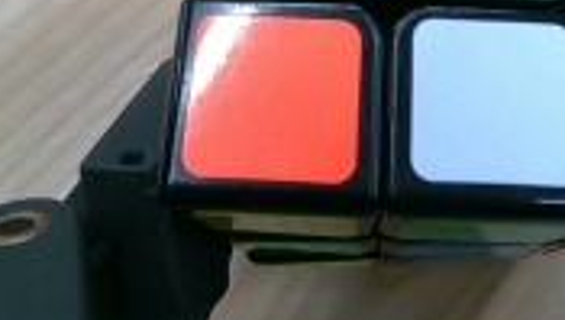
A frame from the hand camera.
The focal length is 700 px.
Estimate depth: the spot at 82,224.
A) 5.2 cm
B) 16.8 cm
C) 7.7 cm
D) 11.4 cm
Answer: C
Let me know the depth of the spot at 150,66.
A) 13.9 cm
B) 27.1 cm
C) 7.2 cm
D) 52.6 cm
Answer: A
Camera-to-spot at 124,253 range?
A) 7.8 cm
B) 3.9 cm
C) 2.0 cm
D) 1.0 cm
Answer: A
Is the spot at 140,79 more than 11 cm from where the picture was taken?
A) No
B) Yes
Answer: B
Which is the far one, the spot at 169,17 or the spot at 166,250?
A) the spot at 169,17
B) the spot at 166,250
Answer: A
